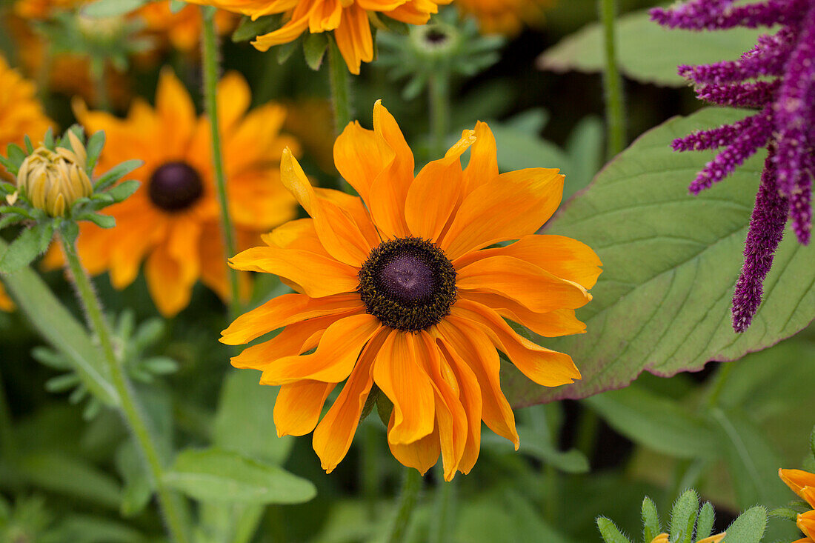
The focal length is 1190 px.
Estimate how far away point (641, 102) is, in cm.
58.0
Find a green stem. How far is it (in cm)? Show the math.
Pixel: (216, 147)
Edges: (206, 6), (233, 318)
Size in pixels = √((233 − 206)² + (318 − 6)²) = 313 px
True size ≈ 8.7 cm
Depth = focal length × true size / size in pixels = 1190 × 8.7 / 313 = 33.1 cm
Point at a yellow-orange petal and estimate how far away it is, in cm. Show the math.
Pixel: (347, 410)
Edges: (323, 468), (381, 327)
Size in pixels = √((381 − 323)² + (468 − 327)²) = 152 px
True size ≈ 3.4 cm
Depth = focal length × true size / size in pixels = 1190 × 3.4 / 152 = 26.6 cm
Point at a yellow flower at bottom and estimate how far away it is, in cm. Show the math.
Pixel: (413, 295)
Edges: (276, 403), (560, 181)
Size in pixels = √((560 − 276)² + (403 − 181)²) = 360 px
True size ≈ 8.3 cm
Depth = focal length × true size / size in pixels = 1190 × 8.3 / 360 = 27.4 cm
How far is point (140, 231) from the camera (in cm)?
42.8
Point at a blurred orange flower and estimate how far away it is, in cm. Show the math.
Pixel: (185, 189)
Edges: (121, 287), (249, 89)
Size in pixels = √((249 − 121)² + (287 − 89)²) = 236 px
True size ≈ 8.5 cm
Depth = focal length × true size / size in pixels = 1190 × 8.5 / 236 = 42.9 cm
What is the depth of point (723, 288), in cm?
28.8
